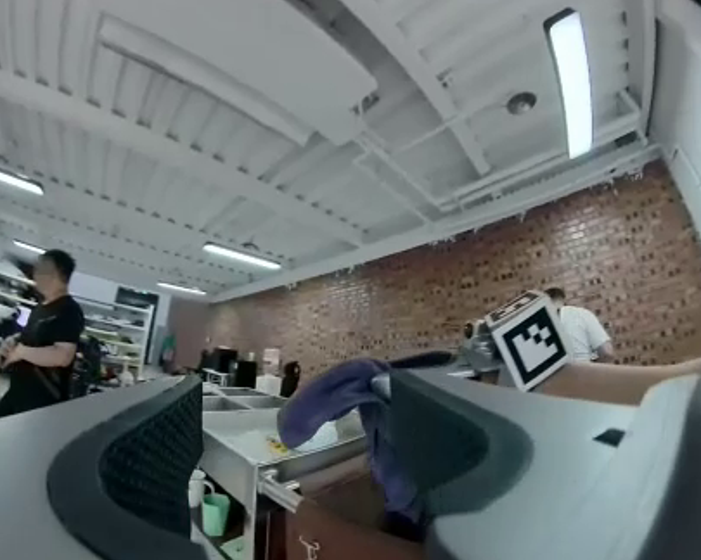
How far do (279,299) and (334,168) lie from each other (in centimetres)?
311.3

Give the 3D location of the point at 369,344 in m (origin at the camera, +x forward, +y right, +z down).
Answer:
(3.321, 0.248, 0.817)

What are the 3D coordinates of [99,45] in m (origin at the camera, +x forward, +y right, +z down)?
(0.778, -1.555, -1.499)

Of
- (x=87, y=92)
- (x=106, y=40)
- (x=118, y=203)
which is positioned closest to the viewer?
(x=106, y=40)

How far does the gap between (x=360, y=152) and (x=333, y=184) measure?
49.2cm

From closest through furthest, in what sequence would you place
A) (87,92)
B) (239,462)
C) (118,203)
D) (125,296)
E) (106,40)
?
(239,462), (106,40), (87,92), (118,203), (125,296)

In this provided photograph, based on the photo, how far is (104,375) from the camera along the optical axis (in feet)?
11.89

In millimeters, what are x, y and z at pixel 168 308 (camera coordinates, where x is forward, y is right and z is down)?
(4976, -4000, 746)

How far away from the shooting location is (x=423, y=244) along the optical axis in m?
3.16

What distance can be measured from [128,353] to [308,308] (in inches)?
185.26

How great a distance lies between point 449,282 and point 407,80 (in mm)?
2015

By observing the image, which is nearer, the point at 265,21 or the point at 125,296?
the point at 265,21

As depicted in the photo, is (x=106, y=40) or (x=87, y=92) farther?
(x=87, y=92)

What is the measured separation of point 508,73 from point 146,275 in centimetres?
602.0

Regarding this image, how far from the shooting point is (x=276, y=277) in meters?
4.87

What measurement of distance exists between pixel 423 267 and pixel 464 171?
1.15 metres

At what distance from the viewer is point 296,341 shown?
4.27m

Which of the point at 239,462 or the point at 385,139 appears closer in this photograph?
the point at 239,462

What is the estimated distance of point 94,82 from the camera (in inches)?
39.31

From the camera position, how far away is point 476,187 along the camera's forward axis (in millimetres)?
2308

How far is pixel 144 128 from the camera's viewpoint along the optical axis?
152.8 cm

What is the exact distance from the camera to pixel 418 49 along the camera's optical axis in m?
1.28

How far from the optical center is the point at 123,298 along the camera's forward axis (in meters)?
4.17
